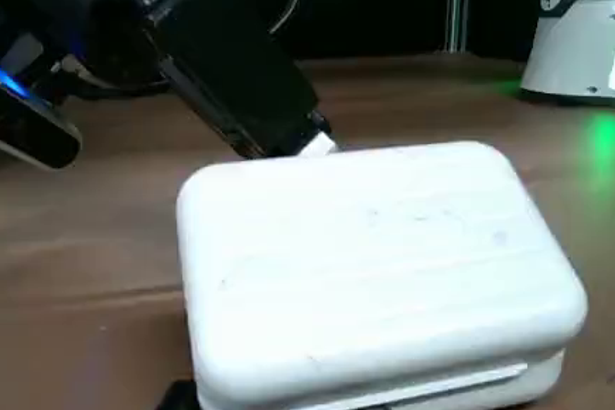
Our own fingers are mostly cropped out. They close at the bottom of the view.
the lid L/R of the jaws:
right
